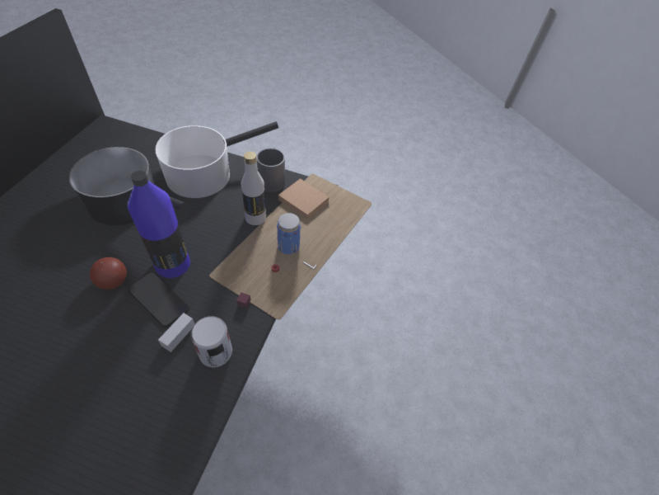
[INFO] camera range to the phone near 158,299 (cm): 98.9
[INFO] deeper object, the block near 176,332 vs the spot at pixel 265,189: spot at pixel 265,189
[INFO] lens-to-bottle near 253,191 distance (cm): 106.0
[INFO] the spot at pixel 642,469 depth from viewpoint (cm): 154.1
[INFO] the spot at pixel 641,91 distance to camera (cm): 224.5
